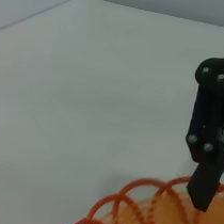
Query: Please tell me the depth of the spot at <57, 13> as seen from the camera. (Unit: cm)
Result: 90 cm
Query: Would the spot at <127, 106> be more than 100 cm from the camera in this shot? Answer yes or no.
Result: no
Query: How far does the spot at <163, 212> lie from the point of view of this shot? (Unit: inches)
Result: 16 in
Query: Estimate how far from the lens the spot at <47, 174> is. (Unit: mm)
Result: 505 mm
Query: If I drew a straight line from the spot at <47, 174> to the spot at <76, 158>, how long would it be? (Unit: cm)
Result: 4 cm
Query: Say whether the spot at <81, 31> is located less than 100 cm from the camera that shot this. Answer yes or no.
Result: yes
